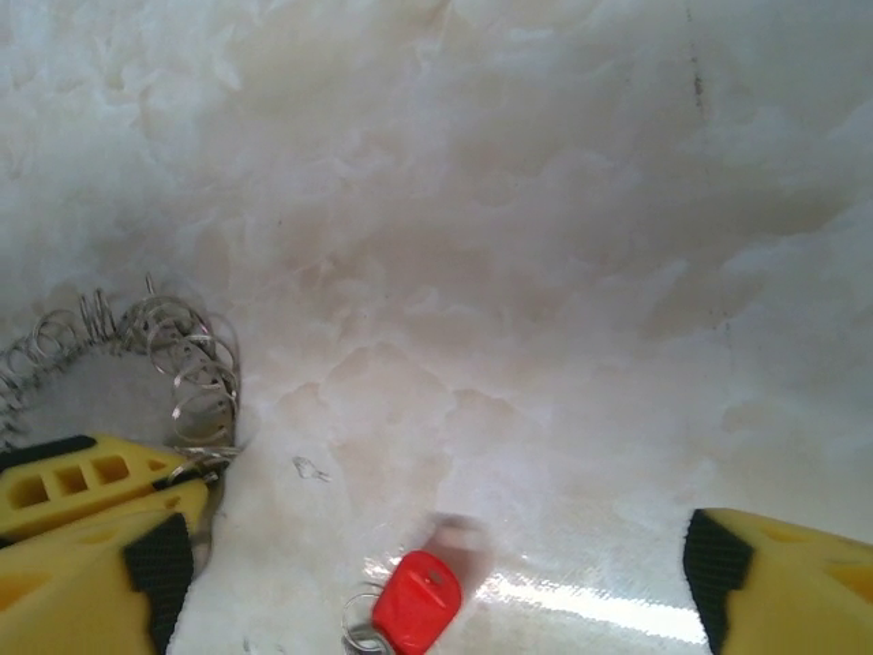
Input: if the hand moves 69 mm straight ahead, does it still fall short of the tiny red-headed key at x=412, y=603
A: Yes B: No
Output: B
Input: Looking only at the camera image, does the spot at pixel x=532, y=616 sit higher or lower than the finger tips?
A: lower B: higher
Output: A
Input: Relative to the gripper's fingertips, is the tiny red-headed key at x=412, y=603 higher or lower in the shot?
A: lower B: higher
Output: A
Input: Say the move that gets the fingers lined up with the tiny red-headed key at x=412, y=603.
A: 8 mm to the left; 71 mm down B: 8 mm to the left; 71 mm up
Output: A
